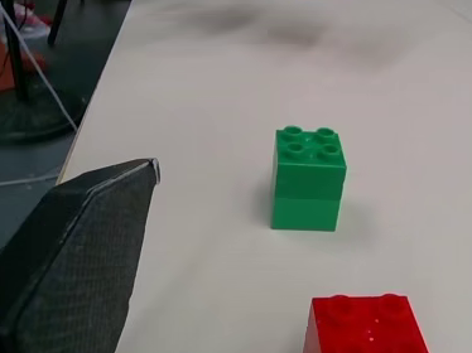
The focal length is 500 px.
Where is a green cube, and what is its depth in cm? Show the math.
Pixel: (309, 158)
Edge pixels: (306, 230), (311, 133)
Size in the image = √((311 - 306)² + (230 - 133)²) = 97 px
Real size ≈ 4.6 cm
Distance from the camera = focal length · real size / size in the image = 500 · 4.6 / 97 = 23.7 cm
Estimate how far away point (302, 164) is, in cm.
22.0
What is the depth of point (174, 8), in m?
0.50
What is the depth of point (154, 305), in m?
0.19
